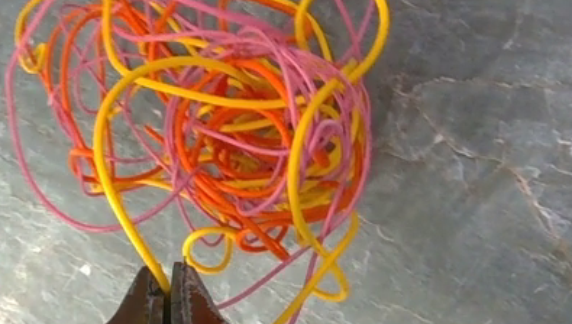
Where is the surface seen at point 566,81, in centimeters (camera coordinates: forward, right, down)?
(16.4, 6.6, -1.9)

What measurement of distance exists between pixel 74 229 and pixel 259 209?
112mm

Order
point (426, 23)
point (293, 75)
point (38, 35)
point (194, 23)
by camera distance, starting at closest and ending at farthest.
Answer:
point (293, 75)
point (426, 23)
point (194, 23)
point (38, 35)

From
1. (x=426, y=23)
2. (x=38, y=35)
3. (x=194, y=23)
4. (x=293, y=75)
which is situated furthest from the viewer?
(x=38, y=35)

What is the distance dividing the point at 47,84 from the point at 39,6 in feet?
0.112

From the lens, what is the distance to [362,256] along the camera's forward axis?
0.191 meters

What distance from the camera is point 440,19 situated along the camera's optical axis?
0.176 metres

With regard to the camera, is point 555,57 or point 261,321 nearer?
point 555,57

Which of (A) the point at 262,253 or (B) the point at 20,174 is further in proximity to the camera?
(B) the point at 20,174

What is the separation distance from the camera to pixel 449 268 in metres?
0.180

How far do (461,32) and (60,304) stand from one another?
0.605ft

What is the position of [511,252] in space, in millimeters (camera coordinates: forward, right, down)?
(173, 57, 24)

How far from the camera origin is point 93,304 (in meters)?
0.242

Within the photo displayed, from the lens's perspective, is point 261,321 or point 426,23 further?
point 261,321

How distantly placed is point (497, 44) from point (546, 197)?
4.0 cm

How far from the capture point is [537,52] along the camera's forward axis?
0.547ft

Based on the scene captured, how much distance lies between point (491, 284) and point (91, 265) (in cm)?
14.7

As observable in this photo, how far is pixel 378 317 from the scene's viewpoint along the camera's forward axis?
0.190 m

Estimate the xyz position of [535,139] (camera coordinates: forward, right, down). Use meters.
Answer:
(0.168, 0.060, -0.005)

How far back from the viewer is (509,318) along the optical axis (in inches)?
6.86

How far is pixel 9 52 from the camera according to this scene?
0.822ft

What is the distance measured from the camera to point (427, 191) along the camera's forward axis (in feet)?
0.593

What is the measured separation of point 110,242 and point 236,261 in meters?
0.057
